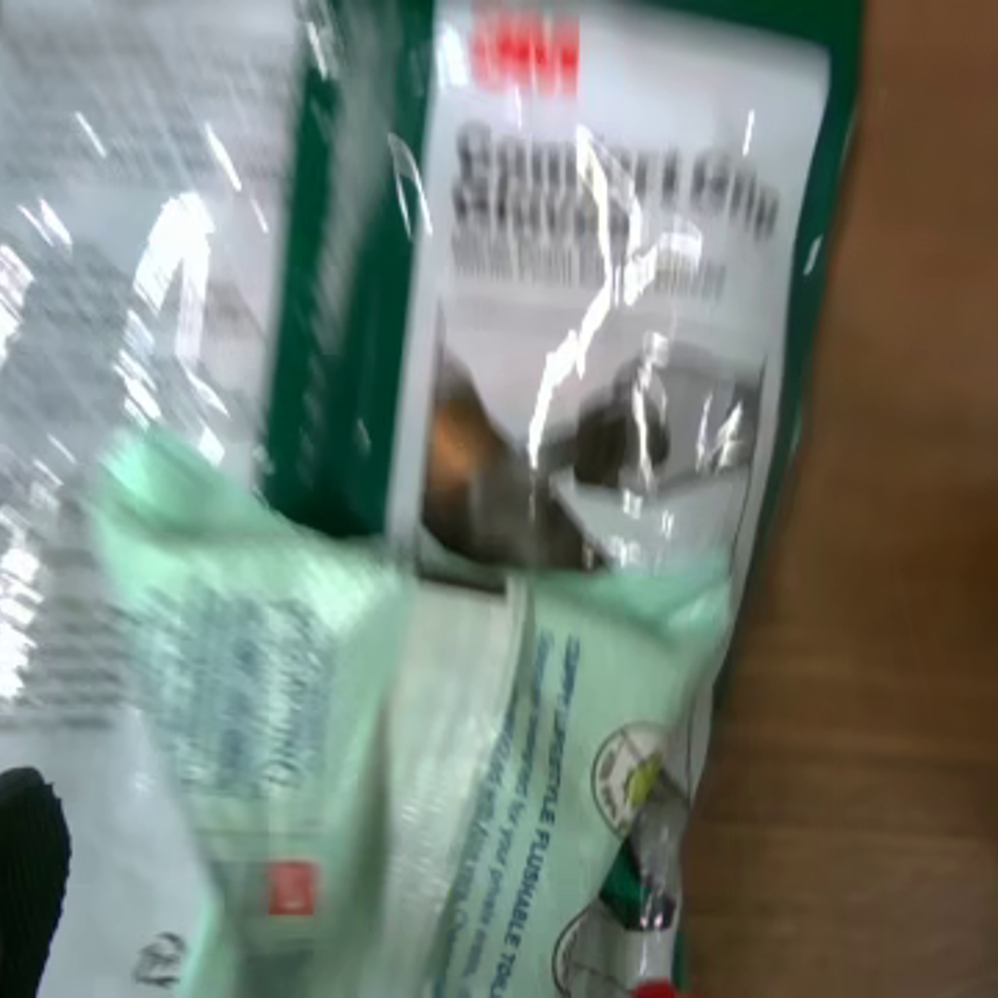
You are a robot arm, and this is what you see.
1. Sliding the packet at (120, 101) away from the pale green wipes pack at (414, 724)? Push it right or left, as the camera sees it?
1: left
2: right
1
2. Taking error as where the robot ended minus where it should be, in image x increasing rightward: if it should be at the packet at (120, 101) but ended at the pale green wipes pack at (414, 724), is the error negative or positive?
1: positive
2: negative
1
